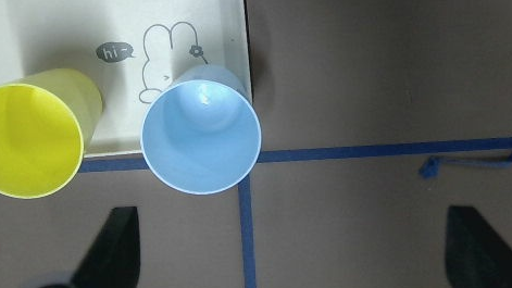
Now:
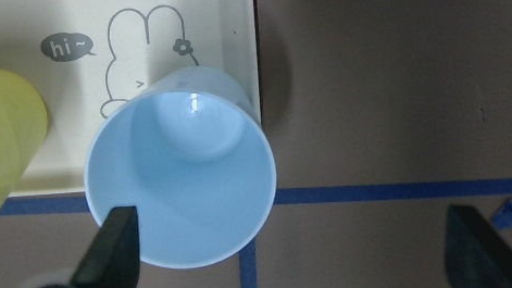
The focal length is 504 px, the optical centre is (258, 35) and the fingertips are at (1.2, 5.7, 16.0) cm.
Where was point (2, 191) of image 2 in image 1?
[86, 149]
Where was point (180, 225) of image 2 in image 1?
[199, 171]
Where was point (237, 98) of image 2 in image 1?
[235, 86]
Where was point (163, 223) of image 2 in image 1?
[188, 169]
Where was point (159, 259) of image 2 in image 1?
[186, 188]
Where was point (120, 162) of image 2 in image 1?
[159, 132]
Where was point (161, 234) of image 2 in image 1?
[187, 175]
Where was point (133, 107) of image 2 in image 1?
[165, 94]
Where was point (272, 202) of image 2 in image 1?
[258, 154]
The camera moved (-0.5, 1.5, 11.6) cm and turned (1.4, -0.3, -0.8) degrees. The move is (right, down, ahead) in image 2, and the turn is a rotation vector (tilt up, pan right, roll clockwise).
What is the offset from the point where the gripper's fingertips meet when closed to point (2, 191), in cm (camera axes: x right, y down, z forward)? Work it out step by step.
In image 1: (86, 149)
Lens distortion: small
With the camera's turn undone = (86, 149) rotated by (-1.4, 0.3, 0.8) degrees = (86, 159)
Disparity in x = 86 - 2 = 84 px
Pixels from centre = 86 - 258 = -172 px
Depth = (focal length * move right - pixels from centre * move ahead) / disparity = (504 * (-0.5) - (-172) * 11.6) / 84 = (-252 - (-1995.2)) / 84 = 1743.2 / 84 = 20.8 cm
Right of the camera = (x - centre x) * depth / focal length = (2 - 258) * 20.8 / 504 = -10.6 cm
Down from the camera = (y - centre y) * depth / focal length = (191 - 35) * 20.8 / 504 = 6.4 cm
From the fingertips = (right, down, depth) - fingertips = (-10.6, 6.4, 20.8) - (1.2, 5.7, 16.0) = (-11.8, 0.7, 4.8) cm
Is that point where the fingertips would close? no
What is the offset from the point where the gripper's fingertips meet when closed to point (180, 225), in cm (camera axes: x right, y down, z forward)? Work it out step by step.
In image 1: (199, 171)
Lens distortion: small
With the camera's turn undone = (199, 171) rotated by (-1.4, 0.3, 0.8) degrees = (199, 183)
Disparity in y = 183 - 225 = -42 px
Pixels from centre = 183 - 35 = 148 px
Depth = (focal length * move down - pixels from centre * move ahead) / disparity = (504 * 1.5 - 148 * 11.6) / (-42) = (756 - 1716.8) / (-42) = -960.8 / (-42) = 22.9 cm
Right of the camera = (x - centre x) * depth / focal length = (180 - 258) * 22.9 / 504 = -3.5 cm
Down from the camera = (y - centre y) * depth / focal length = (225 - 35) * 22.9 / 504 = 8.6 cm
From the fingertips = (right, down, depth) - fingertips = (-3.5, 8.6, 22.9) - (1.2, 5.7, 16.0) = (-4.7, 2.9, 6.9) cm
Is that point where the fingertips would close? no
